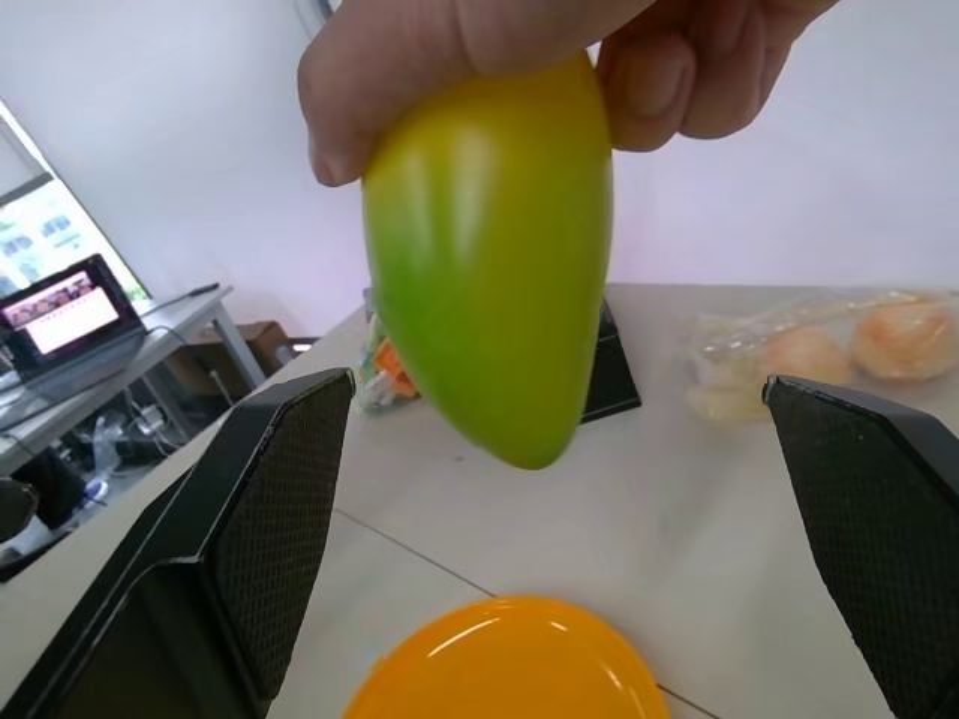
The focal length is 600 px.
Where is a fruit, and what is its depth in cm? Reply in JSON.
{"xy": [495, 255], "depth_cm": 10.5}
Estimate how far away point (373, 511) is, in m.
0.52
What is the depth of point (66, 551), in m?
0.66
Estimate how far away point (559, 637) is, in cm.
34.2
